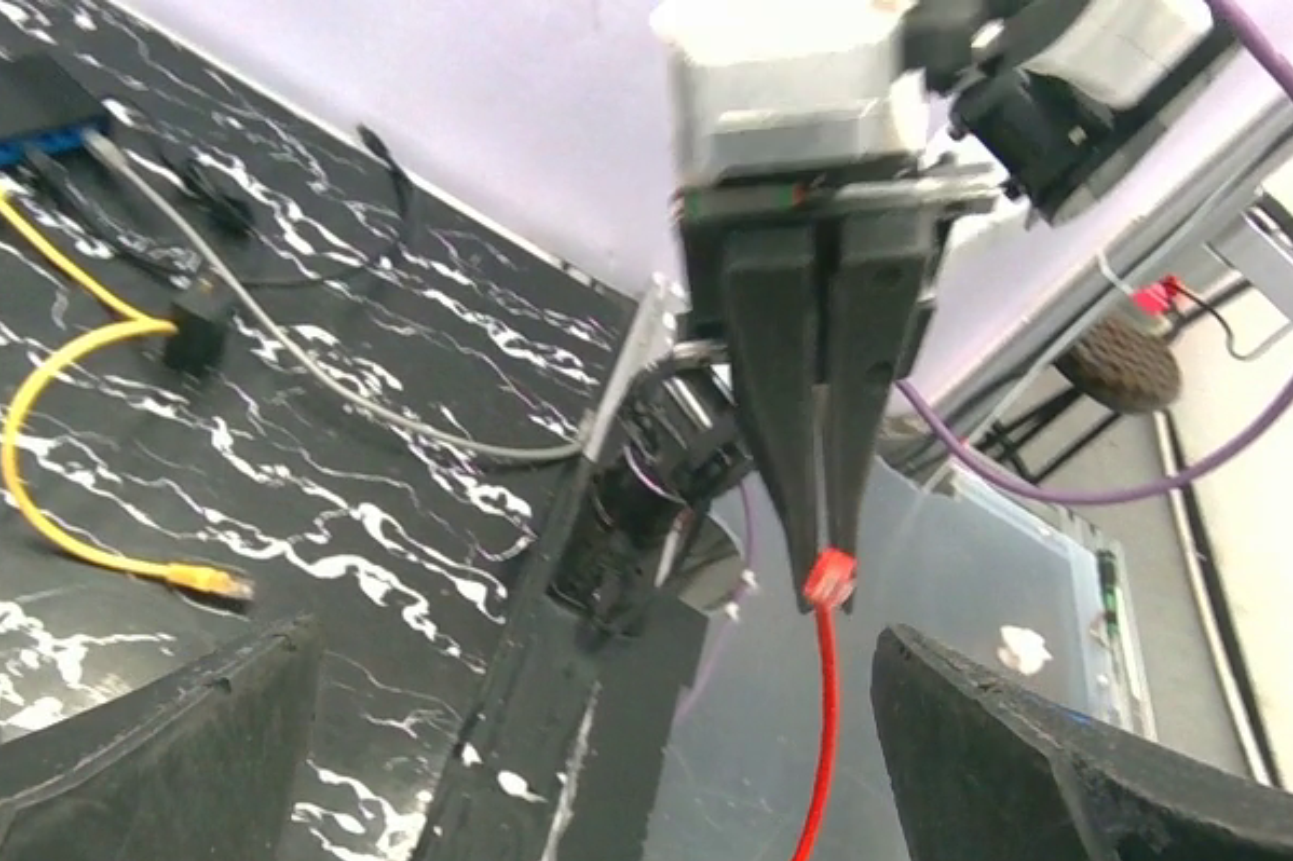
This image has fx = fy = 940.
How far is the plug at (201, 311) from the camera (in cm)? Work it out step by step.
Physical size: about 6.3 cm
Endpoints: (183, 374), (212, 276)
Size in the image = sqrt((212 - 183)^2 + (374 - 276)^2) = 102 px
Distance from the camera = focal length * physical size / size in the image = 940 * 6.3 / 102 = 58.1 cm
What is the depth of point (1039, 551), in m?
0.922
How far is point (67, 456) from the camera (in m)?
0.505
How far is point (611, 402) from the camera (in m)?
0.747
